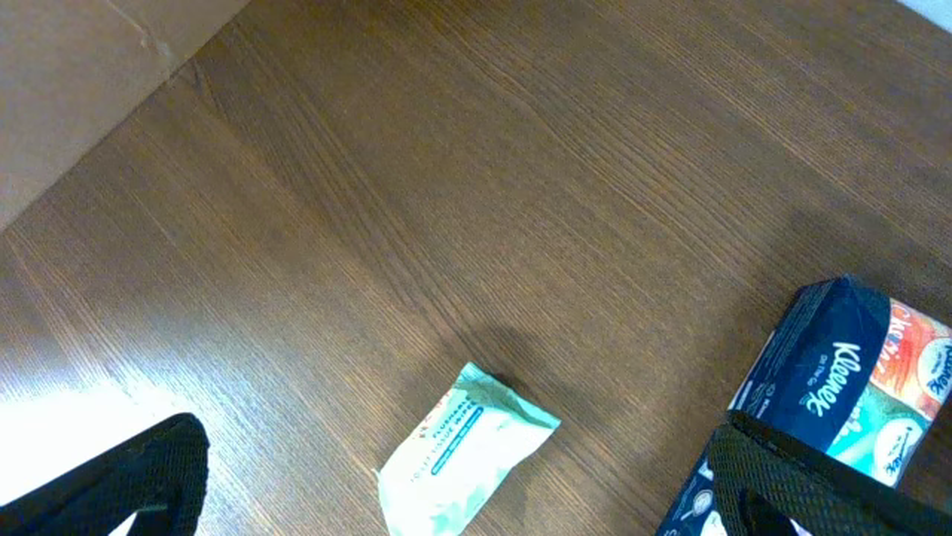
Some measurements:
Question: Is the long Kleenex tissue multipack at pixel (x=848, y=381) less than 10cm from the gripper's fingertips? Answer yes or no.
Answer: No

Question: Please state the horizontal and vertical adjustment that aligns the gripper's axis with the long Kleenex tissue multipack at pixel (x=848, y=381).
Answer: Right 20.1cm, down 9.6cm

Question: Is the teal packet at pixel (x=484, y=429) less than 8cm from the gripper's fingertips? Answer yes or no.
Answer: No

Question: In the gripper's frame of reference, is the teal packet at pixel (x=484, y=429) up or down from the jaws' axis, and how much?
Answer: Down 14.0cm

